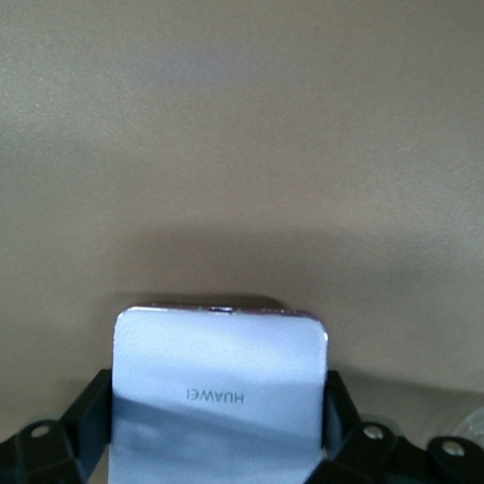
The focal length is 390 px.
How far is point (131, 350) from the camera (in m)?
0.134
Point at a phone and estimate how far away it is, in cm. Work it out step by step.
Location: (218, 385)
Edges: (113, 394), (323, 397)
Size in pixels = √((323 − 113)² + (397 − 394)²) = 210 px
Actual size ≈ 7.2 cm
Depth = focal length × actual size ÷ size in pixels = 390 × 7.2 ÷ 210 = 13.4 cm
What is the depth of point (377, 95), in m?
0.148
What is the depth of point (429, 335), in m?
0.165
